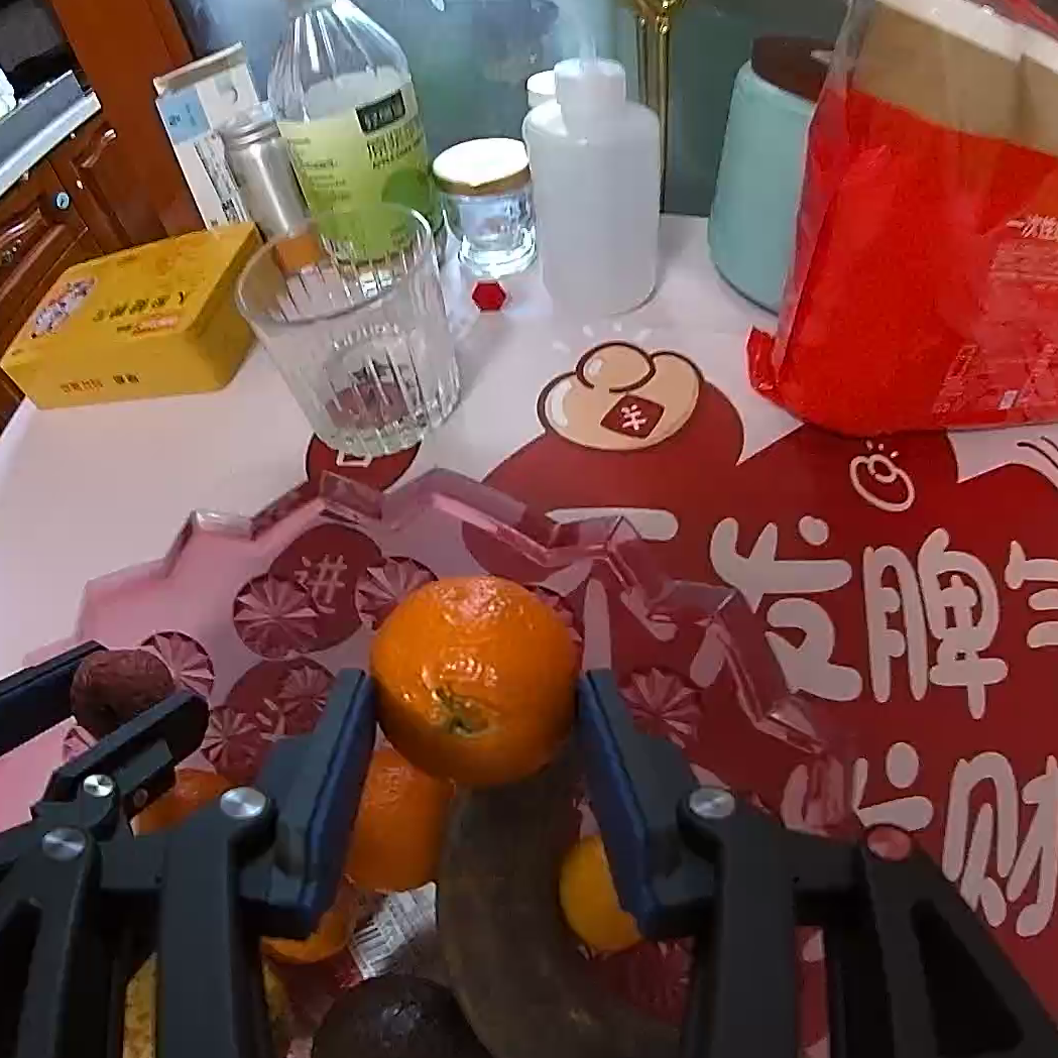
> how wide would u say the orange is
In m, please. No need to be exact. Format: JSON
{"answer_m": 0.04}
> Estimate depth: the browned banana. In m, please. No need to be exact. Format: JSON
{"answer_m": 0.13}
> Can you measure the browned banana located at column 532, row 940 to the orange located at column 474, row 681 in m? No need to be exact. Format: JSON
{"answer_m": 0.08}
